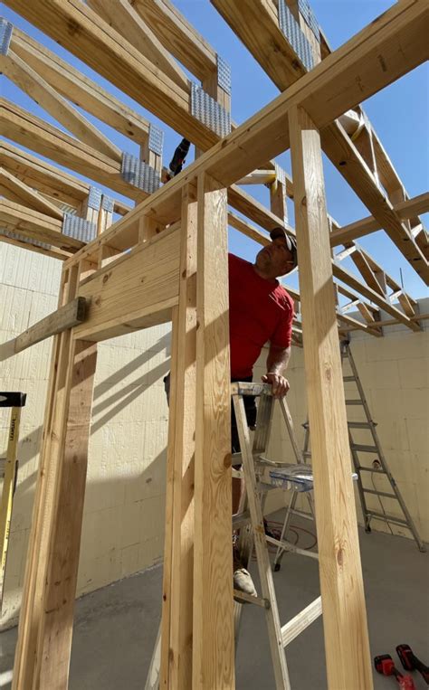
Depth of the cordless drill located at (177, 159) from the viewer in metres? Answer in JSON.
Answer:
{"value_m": 1.88}
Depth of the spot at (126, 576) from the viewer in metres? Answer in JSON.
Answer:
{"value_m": 2.77}
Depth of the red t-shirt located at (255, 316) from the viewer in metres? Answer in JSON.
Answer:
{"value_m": 1.79}
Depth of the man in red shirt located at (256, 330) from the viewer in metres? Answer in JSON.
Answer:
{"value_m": 1.79}
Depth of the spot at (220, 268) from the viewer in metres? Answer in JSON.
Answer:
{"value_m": 1.25}
